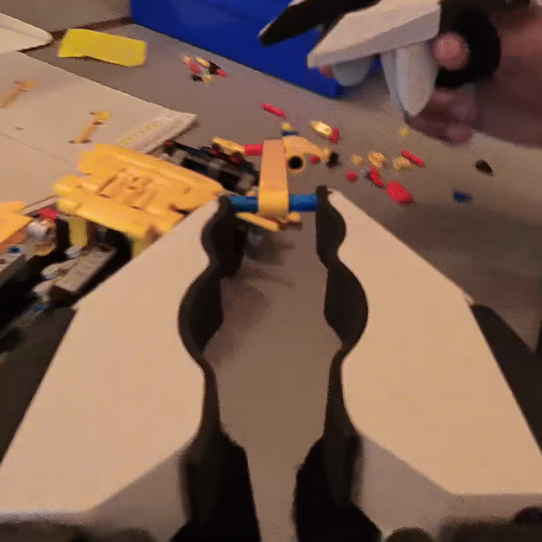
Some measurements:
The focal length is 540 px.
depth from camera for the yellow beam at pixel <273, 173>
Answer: 14.9 centimetres
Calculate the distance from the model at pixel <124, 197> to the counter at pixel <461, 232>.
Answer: 25.9 centimetres
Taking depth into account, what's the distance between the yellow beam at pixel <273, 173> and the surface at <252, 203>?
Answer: 1.0 centimetres
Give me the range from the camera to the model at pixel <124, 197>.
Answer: 24.1 centimetres
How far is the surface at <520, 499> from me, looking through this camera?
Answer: 6.5 centimetres
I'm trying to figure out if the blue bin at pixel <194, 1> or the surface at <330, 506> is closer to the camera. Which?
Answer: the surface at <330, 506>
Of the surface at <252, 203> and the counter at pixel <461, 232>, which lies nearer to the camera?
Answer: the surface at <252, 203>
